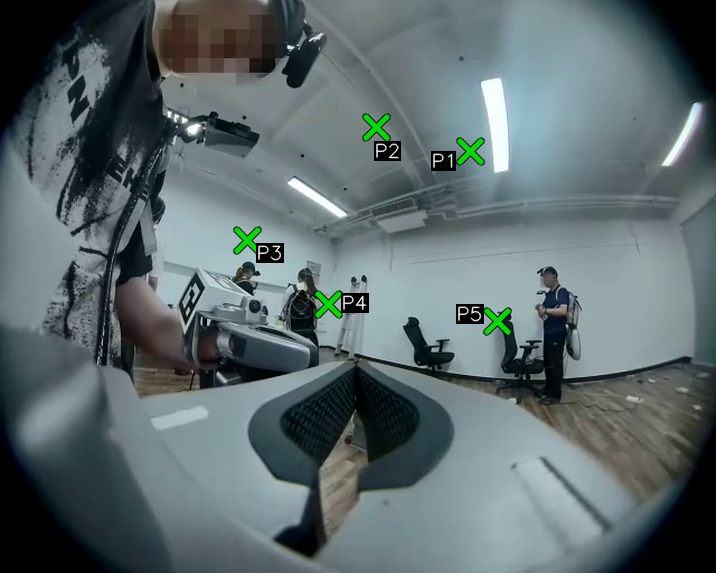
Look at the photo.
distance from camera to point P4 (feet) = 15.1
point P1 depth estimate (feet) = 6.4
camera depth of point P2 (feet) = 5.7
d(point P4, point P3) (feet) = 8.5
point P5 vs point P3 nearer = point P5
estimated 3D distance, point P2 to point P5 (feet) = 11.0
